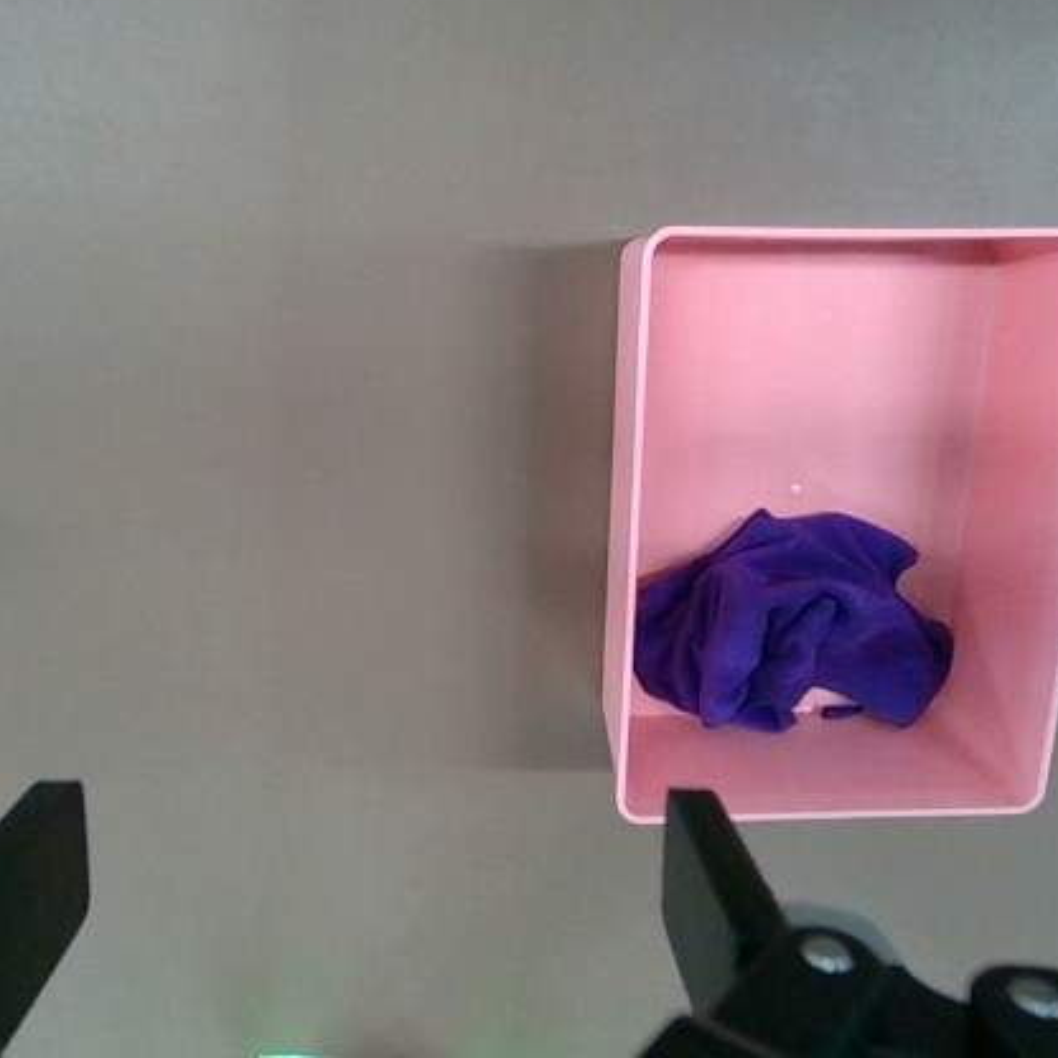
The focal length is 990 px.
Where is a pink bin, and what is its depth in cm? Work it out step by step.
Position in the image: (911, 382)
Opposite edges: (856, 815), (878, 233)
Size in pixels = √((878 - 856)² + (815 - 233)²) = 582 px
True size ≈ 33.1 cm
Depth = focal length × true size / size in pixels = 990 × 33.1 / 582 = 56.3 cm
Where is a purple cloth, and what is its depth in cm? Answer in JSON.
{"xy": [792, 606], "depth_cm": 56.0}
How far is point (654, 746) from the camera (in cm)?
60.0
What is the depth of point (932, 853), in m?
0.669
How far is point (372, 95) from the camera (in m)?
0.538
